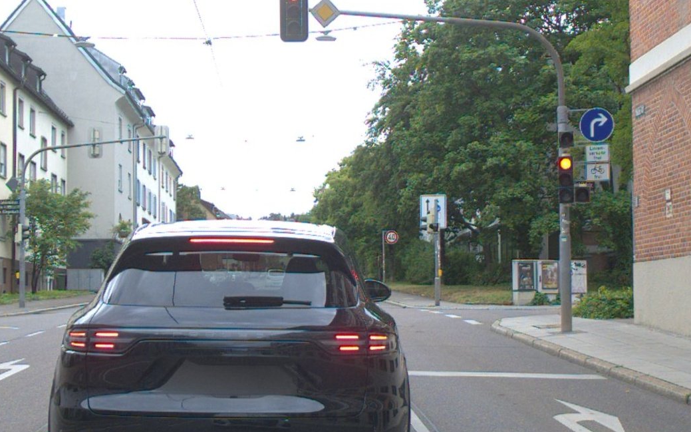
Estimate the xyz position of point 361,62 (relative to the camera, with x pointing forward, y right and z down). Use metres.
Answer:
(56.11, 0.80, -7.62)

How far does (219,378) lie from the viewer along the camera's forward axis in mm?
5274

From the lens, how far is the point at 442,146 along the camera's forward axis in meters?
44.2

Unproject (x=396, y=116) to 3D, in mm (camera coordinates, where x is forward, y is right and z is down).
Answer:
(51325, 2390, -4484)

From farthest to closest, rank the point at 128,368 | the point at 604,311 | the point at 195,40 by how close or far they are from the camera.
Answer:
the point at 195,40
the point at 604,311
the point at 128,368

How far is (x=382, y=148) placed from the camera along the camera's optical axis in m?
55.8

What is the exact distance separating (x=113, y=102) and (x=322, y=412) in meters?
65.2

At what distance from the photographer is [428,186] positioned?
44151 mm

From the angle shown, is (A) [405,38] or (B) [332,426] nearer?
(B) [332,426]

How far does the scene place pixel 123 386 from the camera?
533 cm

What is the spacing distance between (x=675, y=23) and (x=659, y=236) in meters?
3.49

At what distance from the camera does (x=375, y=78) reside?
2153 inches

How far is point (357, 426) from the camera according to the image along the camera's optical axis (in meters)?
5.29

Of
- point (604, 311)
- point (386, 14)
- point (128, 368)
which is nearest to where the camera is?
point (128, 368)

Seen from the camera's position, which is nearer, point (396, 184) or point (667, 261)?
point (667, 261)

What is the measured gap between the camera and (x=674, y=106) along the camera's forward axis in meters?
18.3

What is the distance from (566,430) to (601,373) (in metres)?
5.06

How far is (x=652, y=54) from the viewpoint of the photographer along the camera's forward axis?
19.2 meters

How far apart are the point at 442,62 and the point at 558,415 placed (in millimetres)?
33621

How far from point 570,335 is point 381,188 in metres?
37.4

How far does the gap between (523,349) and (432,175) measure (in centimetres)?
2670

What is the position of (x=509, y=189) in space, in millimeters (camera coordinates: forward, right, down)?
(40493, 6145, -954)

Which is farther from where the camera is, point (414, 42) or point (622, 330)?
point (414, 42)
